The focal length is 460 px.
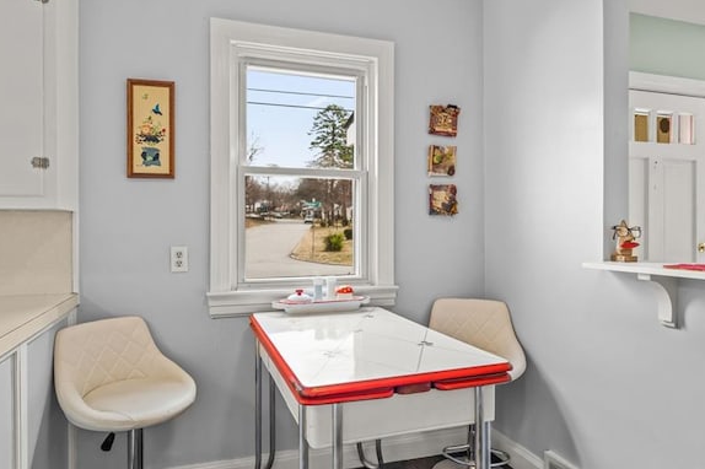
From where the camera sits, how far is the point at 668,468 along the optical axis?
1.66m

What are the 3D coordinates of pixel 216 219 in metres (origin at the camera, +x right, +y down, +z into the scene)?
(-0.66, -0.07, 2.18)

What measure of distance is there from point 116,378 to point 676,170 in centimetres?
328

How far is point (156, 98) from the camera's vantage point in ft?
6.91

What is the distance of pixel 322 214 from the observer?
8.18ft

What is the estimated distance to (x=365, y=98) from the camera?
2.54 metres

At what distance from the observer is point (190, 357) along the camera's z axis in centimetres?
216

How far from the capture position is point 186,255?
2152mm

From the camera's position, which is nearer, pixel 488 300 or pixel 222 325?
pixel 222 325

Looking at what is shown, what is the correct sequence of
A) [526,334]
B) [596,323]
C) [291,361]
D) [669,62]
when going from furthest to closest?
[669,62]
[526,334]
[596,323]
[291,361]

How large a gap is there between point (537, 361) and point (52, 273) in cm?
230

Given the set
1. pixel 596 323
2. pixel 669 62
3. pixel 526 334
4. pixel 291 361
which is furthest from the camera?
pixel 669 62

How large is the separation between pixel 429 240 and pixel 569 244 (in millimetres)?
742

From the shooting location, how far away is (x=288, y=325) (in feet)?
6.31

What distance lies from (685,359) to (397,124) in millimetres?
1651

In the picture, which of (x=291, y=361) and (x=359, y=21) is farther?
(x=359, y=21)

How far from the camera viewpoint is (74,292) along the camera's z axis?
199 cm

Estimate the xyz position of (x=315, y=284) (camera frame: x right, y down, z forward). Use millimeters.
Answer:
(-187, 247, 2256)

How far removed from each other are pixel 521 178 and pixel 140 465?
217 cm

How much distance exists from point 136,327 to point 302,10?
1.76 meters

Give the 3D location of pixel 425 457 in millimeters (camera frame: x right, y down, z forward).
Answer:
(400, 1226, 2510)

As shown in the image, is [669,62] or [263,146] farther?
[669,62]

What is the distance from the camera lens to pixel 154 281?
6.93 ft
